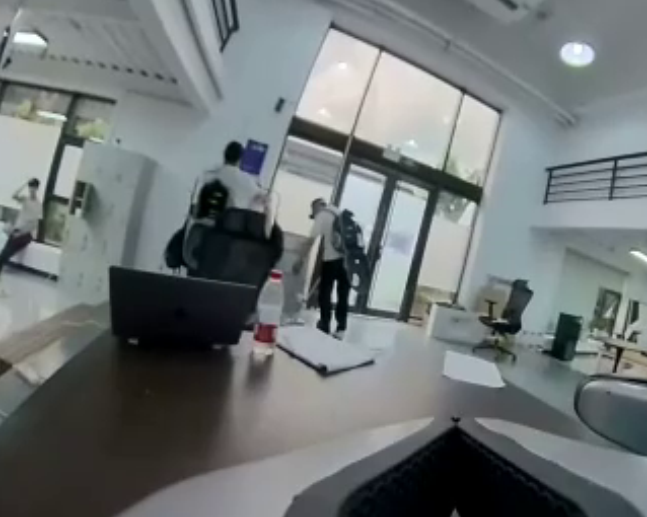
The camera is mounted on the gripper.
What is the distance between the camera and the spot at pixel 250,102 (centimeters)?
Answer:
Somewhere near 409.5 cm.
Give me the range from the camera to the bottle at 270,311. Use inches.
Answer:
Depth: 33.5 in.
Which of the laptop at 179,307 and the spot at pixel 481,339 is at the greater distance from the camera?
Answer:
The spot at pixel 481,339 lies farther out.
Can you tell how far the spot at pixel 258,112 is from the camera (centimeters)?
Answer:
It's 411.8 cm away.
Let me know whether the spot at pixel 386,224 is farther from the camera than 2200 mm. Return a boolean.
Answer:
True
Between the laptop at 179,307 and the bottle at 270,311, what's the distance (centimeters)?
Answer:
It's about 23.4 cm.
